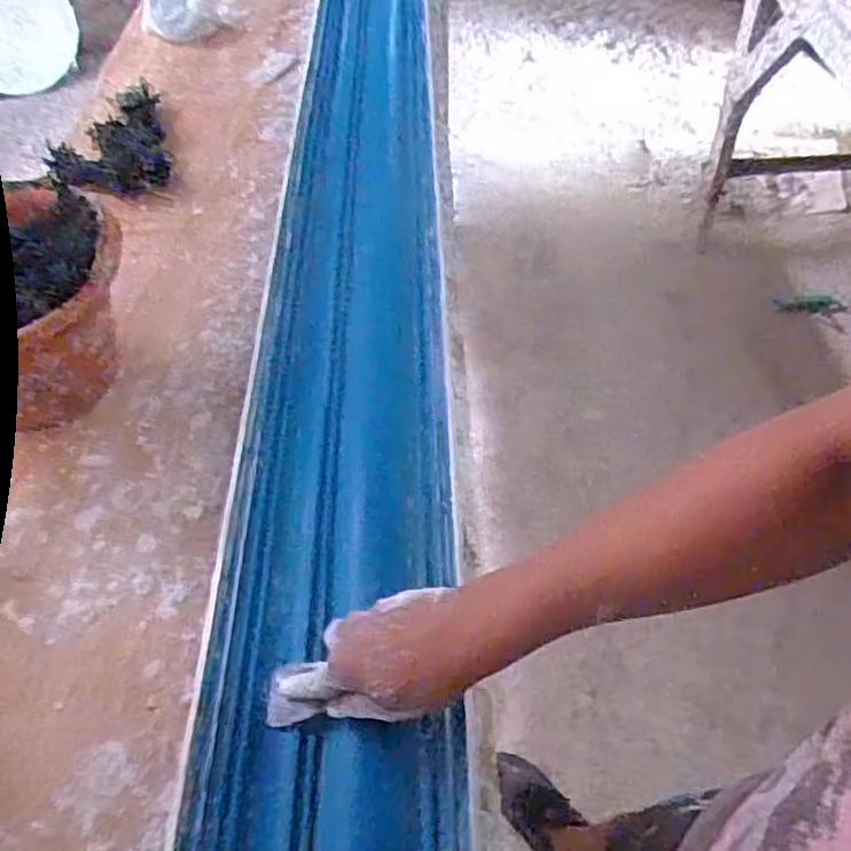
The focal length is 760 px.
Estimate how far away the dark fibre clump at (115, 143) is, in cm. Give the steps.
Opposite edges: (44, 161), (172, 161)
Actual size ≈ 19.5 cm
Apparent size = 172 − 44 = 128 px
Depth = focal length × actual size ÷ apparent size = 760 × 19.5 ÷ 128 = 115.8 cm
